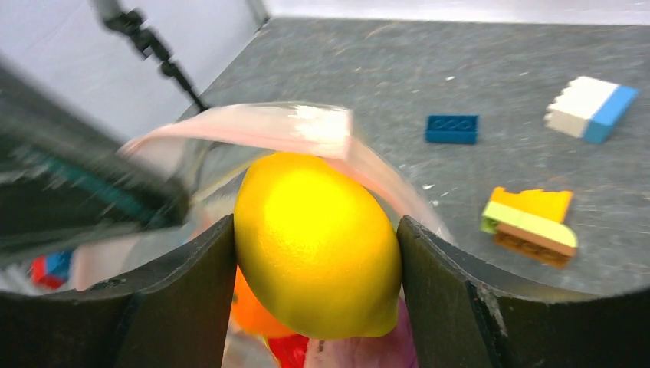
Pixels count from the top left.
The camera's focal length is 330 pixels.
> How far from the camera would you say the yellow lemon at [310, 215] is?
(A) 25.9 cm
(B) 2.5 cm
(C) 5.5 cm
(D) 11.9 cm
D
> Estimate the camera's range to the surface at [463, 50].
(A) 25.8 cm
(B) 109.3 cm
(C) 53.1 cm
C
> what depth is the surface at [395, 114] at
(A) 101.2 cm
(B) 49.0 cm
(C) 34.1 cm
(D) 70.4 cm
B
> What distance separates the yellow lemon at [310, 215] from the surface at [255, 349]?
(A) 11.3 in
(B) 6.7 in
A
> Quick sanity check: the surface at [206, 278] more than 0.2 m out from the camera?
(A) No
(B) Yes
A
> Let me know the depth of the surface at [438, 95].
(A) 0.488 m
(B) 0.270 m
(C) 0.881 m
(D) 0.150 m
A
